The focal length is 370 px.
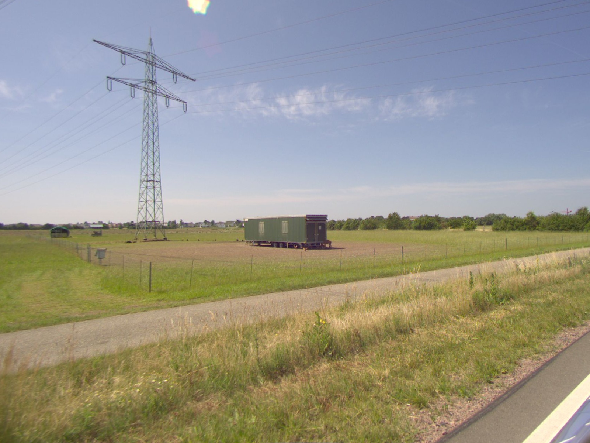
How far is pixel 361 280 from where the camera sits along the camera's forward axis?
50.3ft

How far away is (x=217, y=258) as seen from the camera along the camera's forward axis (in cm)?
2596

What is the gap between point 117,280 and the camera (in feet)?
49.9

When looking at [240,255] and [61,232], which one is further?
[61,232]

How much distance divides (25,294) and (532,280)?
16.0 m

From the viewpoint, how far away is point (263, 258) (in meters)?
26.1

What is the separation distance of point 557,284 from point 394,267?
9.67 metres

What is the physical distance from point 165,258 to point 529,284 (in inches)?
952

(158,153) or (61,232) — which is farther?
(61,232)

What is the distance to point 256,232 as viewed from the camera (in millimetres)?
44261

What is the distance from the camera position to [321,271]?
17.7 metres

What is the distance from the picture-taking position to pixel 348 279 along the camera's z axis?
15086mm

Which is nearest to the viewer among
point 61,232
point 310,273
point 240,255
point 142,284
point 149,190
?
point 142,284

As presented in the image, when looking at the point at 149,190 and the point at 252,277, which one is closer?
the point at 252,277

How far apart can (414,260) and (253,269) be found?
10133 millimetres

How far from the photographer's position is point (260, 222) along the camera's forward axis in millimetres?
43384

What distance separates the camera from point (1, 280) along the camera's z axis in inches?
610

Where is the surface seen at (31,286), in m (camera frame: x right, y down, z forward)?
(-10.26, 2.44, 14.64)

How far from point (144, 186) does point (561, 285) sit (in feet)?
201

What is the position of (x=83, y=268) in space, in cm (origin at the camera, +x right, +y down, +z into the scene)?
(-1127, 241, 1994)

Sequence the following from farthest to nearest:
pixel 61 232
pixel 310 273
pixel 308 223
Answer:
pixel 61 232 → pixel 308 223 → pixel 310 273

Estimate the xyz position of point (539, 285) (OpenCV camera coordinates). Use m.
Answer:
(5.85, 1.47, 8.59)

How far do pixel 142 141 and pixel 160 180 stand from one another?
6611 millimetres
